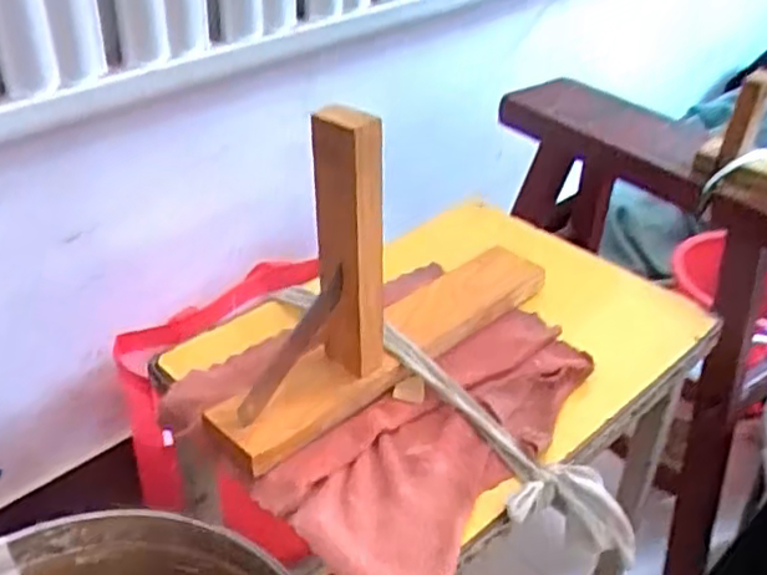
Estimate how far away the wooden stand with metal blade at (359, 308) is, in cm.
47.0
